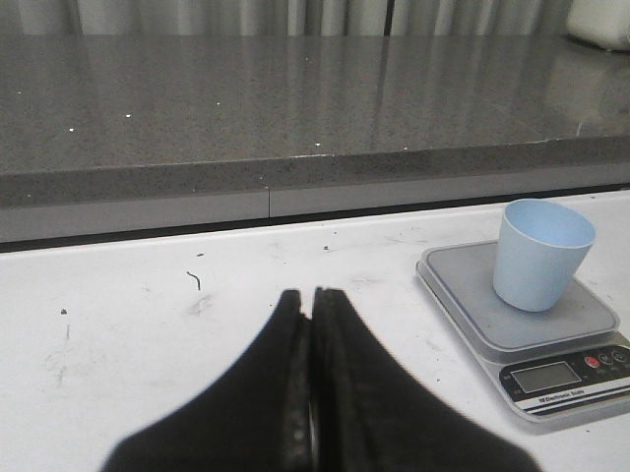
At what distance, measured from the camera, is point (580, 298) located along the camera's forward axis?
1.517ft

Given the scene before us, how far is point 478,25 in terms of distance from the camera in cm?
122.9

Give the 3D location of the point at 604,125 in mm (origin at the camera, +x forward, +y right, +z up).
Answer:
(698, 414, 127)

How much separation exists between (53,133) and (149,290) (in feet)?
0.81

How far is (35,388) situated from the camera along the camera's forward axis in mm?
392

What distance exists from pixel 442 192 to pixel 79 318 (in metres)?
0.46

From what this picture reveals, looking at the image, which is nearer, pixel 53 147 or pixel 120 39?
pixel 53 147

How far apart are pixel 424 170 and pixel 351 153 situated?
10.4 cm

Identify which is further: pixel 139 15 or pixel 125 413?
pixel 139 15

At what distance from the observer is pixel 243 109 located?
69.1 cm

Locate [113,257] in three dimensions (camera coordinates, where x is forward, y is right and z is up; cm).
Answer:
(54.4, -22.6, -4.8)

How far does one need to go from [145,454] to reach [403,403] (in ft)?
0.12

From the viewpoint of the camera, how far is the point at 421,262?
19.85 inches

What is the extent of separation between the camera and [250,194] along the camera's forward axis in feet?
1.91

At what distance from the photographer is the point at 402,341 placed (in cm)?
45.4

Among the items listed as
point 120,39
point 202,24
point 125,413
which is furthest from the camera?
point 202,24

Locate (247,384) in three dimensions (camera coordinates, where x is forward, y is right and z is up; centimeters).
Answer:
(7.7, -1.1, -2.7)

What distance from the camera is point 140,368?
1.359ft

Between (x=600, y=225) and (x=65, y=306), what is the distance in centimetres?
65.0

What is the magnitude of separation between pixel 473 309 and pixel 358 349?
38.3 centimetres

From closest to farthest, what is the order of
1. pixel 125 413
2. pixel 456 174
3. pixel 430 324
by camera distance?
pixel 125 413 → pixel 430 324 → pixel 456 174

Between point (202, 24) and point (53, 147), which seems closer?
point (53, 147)

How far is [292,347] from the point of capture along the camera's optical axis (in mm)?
93
